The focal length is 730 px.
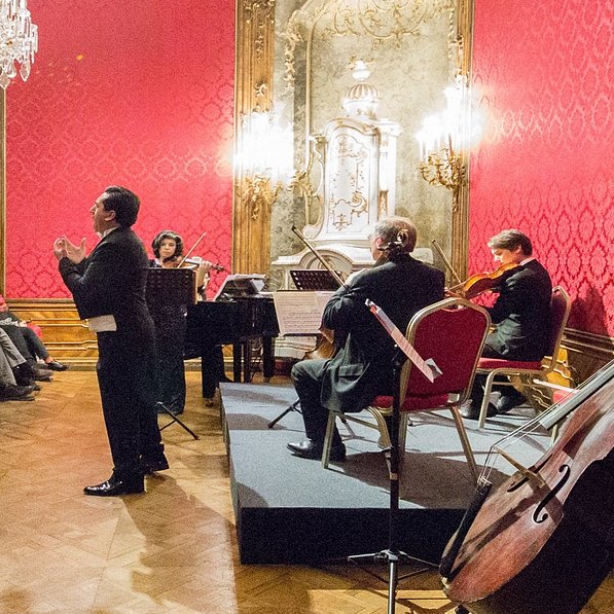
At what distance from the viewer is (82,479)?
368 cm

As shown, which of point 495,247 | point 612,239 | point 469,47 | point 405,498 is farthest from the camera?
point 469,47

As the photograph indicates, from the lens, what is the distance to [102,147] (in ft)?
23.2

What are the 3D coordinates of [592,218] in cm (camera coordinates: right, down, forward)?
(152, -49, 425)

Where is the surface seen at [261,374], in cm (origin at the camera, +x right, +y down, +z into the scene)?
(-43, 61, 660)

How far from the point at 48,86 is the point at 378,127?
10.9 ft

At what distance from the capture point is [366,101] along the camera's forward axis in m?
7.37

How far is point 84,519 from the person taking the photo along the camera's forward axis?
10.3 feet

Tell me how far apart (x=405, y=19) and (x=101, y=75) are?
3.08 metres

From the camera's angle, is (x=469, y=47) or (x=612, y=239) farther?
(x=469, y=47)

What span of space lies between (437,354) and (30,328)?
15.4 ft

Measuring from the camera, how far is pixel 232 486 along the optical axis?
128 inches

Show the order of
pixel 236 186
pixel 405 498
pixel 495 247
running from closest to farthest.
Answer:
1. pixel 405 498
2. pixel 495 247
3. pixel 236 186

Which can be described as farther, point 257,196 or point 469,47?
point 257,196

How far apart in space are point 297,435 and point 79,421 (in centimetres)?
184

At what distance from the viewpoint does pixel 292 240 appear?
743 centimetres

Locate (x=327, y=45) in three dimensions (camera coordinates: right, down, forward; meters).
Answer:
(0.18, -2.65, 7.45)

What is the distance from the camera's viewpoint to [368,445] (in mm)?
3802

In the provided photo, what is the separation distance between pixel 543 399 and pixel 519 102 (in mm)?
1971

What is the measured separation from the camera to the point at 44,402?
5.51 meters

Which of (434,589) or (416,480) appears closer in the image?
(434,589)

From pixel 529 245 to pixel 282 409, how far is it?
5.93 ft

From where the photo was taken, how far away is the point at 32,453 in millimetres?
4118
